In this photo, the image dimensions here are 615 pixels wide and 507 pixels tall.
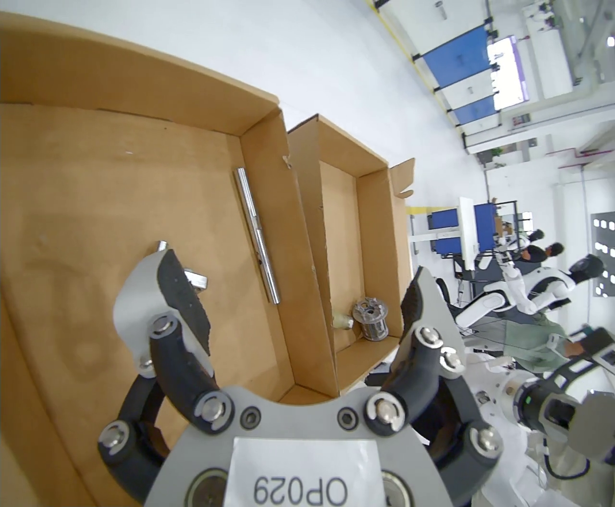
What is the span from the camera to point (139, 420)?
0.070 m

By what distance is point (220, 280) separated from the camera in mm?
219

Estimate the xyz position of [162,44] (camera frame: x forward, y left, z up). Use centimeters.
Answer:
(79.6, 51.3, 80.5)

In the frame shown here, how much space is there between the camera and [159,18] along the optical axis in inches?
30.98

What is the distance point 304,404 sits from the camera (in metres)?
0.253

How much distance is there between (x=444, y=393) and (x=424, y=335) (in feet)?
0.065

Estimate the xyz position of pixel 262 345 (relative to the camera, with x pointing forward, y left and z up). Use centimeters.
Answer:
(25.1, 4.0, -9.4)

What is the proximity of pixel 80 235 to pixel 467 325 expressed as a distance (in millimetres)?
2835

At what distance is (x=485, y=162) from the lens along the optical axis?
5933 millimetres

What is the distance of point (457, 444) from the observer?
62mm

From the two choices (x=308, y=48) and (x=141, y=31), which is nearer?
(x=141, y=31)

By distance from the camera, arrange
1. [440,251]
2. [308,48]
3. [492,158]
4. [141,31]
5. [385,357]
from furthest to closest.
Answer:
[492,158] → [440,251] → [308,48] → [141,31] → [385,357]

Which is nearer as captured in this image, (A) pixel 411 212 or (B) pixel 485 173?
(A) pixel 411 212

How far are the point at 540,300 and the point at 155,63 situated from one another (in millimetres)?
2536

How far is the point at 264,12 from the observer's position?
1.186 m

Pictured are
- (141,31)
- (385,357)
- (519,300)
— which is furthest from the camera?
(519,300)

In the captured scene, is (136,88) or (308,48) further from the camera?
(308,48)

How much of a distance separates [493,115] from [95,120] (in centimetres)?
720.4

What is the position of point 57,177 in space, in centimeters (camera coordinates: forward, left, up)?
(13.6, 15.5, 5.2)

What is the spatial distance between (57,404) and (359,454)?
18.5 centimetres

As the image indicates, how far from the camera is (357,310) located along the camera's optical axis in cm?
38.7

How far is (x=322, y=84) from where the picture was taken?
5.101 ft

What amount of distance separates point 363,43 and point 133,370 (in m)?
3.011
